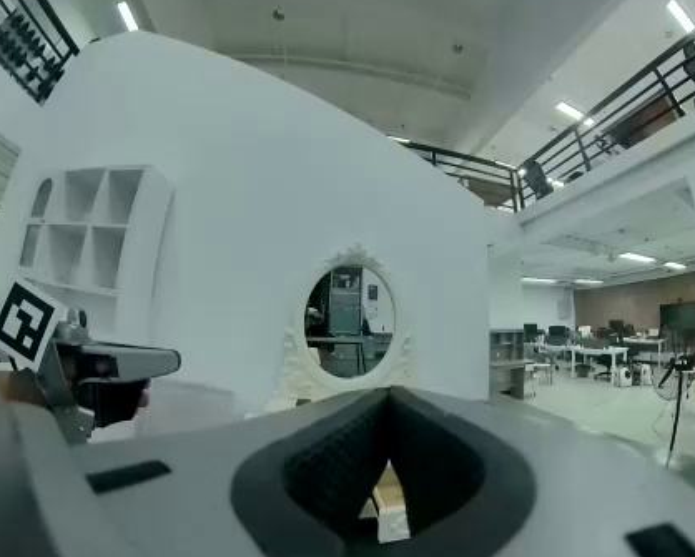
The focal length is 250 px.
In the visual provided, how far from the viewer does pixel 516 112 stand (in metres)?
3.186

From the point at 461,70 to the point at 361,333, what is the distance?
16.293ft

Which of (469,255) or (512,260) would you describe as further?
(512,260)

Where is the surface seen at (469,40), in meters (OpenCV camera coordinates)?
(1.833, -3.895, 2.784)

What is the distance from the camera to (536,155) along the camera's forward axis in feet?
9.305

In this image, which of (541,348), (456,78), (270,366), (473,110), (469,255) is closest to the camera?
(270,366)

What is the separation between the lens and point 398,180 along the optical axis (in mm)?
1368

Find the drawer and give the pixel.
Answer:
(383, 504)

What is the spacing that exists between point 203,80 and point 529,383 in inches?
231.25

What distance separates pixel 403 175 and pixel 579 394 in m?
4.785

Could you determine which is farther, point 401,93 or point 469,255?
point 401,93

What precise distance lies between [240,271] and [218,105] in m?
1.090

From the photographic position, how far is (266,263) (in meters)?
1.235

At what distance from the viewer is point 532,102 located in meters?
3.219

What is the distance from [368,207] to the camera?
1318 millimetres

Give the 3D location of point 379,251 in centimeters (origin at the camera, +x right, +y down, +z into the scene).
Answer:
(16.7, -13.9, 128.8)

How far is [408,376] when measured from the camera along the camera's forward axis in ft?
3.960

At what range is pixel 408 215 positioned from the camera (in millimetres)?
1342
